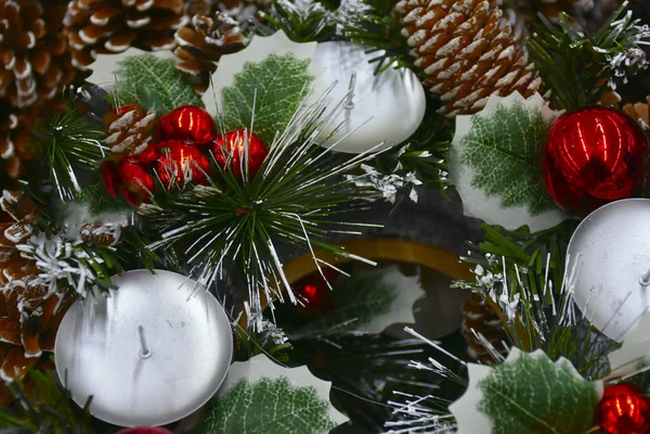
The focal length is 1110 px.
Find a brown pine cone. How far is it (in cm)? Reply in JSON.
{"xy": [206, 46], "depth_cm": 47.1}
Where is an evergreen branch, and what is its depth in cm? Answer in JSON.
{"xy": [262, 211], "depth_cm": 42.7}
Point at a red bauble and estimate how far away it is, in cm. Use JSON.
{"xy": [594, 158], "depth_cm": 42.7}
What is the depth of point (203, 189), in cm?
41.6
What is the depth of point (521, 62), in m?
0.464
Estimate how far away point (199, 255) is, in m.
0.432
